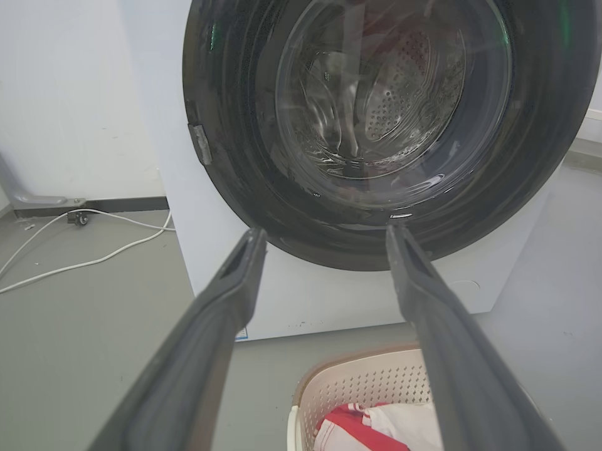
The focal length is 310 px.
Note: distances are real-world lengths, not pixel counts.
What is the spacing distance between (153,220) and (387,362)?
35.93 inches

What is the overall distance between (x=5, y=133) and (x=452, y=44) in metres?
1.223

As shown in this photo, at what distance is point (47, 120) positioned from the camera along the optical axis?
944mm

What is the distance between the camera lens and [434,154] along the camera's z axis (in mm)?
463

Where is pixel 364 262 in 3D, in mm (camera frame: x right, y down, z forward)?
(102, 58, 484)

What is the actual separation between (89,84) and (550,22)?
3.487ft

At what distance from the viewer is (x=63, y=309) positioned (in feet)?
2.596

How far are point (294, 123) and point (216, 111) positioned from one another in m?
0.108

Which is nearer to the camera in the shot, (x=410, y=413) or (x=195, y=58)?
(x=195, y=58)

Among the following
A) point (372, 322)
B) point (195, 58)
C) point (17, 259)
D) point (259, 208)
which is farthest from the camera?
point (17, 259)

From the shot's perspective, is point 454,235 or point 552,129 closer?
point 552,129

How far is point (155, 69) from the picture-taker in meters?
0.354

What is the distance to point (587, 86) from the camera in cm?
33.2

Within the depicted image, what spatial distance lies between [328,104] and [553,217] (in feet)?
3.368

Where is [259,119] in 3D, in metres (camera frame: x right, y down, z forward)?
(-0.049, -0.130, 0.379)

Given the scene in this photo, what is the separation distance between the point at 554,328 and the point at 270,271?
650 millimetres

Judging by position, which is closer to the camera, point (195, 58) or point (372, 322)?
point (195, 58)

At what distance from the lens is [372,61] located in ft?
1.311

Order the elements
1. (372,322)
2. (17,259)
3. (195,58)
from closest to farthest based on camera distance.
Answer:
(195,58)
(372,322)
(17,259)

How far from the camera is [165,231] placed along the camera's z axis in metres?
1.037

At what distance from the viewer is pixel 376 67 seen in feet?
1.331

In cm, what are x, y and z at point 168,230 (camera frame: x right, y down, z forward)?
(-42.2, 1.4, 103.7)

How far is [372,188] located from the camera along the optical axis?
0.484 meters
